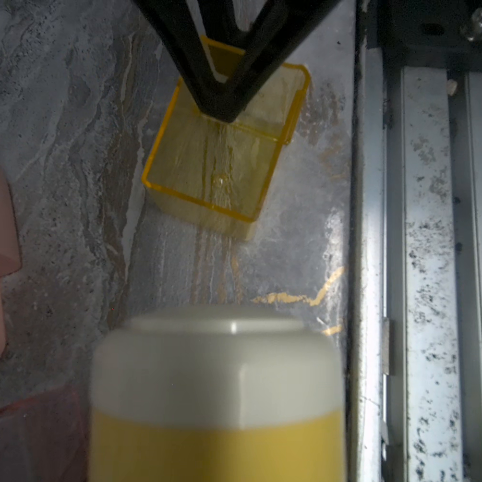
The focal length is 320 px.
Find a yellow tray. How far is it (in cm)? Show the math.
Location: (211, 162)
Edge pixels: (166, 112), (278, 156)
Size in the image = sqrt((278 - 166)^2 + (156 - 112)^2) = 120 px
Real size: about 5.4 cm
Distance from the camera = focal length * real size / size in the image = 320 * 5.4 / 120 = 14.4 cm
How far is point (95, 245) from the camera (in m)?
0.135
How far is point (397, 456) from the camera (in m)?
0.119
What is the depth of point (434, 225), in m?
0.135
